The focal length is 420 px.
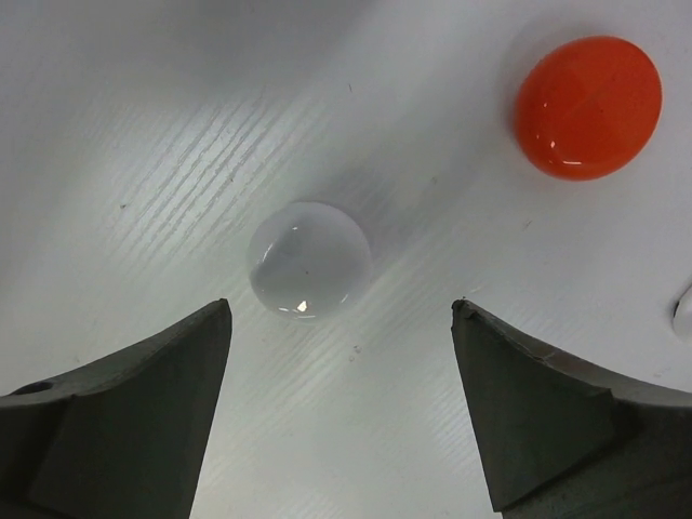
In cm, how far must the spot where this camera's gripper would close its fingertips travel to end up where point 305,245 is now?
3.7

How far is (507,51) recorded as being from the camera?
0.511 ft

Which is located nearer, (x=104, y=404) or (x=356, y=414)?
(x=104, y=404)

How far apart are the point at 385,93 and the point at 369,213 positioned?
4.6 centimetres

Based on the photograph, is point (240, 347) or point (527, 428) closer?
point (527, 428)

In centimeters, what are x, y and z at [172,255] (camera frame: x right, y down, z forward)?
(-7.3, -0.2, 17.8)

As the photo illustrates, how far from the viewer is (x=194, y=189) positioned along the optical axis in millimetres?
170

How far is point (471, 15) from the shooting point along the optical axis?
0.15 metres

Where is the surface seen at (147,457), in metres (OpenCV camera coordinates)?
(-0.041, 0.040, 0.086)

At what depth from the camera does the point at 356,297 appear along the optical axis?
18.2 cm

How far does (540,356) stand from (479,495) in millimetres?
156

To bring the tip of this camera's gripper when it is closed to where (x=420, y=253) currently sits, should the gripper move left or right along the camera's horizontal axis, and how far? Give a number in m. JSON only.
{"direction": "right", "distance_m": 0.033}

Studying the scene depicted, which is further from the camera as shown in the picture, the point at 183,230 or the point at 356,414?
the point at 356,414

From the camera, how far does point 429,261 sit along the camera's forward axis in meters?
0.18

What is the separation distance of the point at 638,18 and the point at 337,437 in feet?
0.69

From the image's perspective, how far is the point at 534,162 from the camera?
0.513 feet

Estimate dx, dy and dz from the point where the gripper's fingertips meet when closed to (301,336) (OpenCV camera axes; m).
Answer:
(-0.018, 0.017, 0.038)

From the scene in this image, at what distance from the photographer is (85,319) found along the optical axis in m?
0.19

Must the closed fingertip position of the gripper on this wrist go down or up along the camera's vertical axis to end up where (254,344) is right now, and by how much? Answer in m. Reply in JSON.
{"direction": "down", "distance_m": 0.021}

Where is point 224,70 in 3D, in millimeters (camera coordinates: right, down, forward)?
(-46, -72, 158)

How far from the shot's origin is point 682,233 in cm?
17.5

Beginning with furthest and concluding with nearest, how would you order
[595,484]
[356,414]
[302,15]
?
[356,414] → [302,15] → [595,484]

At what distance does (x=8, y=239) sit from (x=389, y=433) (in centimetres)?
18.9

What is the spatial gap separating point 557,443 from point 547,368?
1.5cm

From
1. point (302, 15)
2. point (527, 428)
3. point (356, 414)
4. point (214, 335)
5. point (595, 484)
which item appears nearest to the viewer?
point (595, 484)

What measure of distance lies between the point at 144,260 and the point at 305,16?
0.382 ft

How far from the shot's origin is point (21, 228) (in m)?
0.17
